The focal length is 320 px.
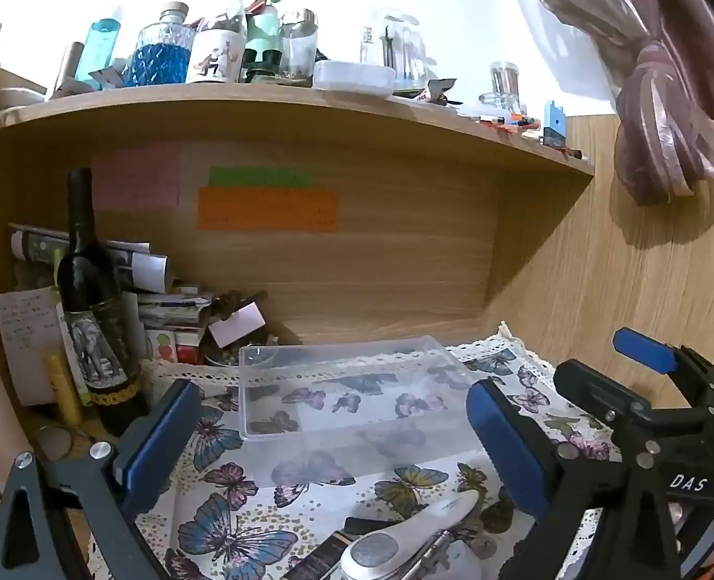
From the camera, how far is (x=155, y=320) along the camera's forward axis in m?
0.314

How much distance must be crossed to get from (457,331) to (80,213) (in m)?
0.635

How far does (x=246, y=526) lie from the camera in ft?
0.657

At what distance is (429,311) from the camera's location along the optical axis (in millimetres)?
581

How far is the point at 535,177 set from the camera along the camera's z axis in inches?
18.27

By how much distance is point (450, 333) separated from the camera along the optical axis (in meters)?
0.615

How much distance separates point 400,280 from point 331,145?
0.812 ft

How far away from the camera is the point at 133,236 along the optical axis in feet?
1.232

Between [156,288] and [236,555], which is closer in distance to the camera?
[236,555]

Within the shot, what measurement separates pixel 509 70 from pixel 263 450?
0.646 metres

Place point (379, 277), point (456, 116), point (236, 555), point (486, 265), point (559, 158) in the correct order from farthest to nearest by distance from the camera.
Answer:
point (486, 265) → point (379, 277) → point (559, 158) → point (456, 116) → point (236, 555)

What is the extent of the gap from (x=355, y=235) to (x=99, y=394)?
1.355 ft

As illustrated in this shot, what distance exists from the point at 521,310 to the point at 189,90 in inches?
22.27

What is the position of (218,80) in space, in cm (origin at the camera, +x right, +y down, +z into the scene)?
(-11.5, -18.0, 21.2)

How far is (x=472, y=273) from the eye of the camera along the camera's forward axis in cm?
58.8

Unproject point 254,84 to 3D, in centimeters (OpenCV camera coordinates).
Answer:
(-7.5, -15.8, 20.0)

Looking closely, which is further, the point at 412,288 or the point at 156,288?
the point at 412,288

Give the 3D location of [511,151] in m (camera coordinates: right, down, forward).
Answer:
(0.185, -0.161, 0.322)

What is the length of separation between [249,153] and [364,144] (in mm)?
160

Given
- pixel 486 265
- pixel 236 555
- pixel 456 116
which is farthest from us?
pixel 486 265

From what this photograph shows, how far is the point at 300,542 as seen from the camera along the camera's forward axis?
0.197 m

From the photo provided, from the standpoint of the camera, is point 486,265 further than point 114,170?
Yes

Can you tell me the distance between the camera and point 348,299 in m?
0.522
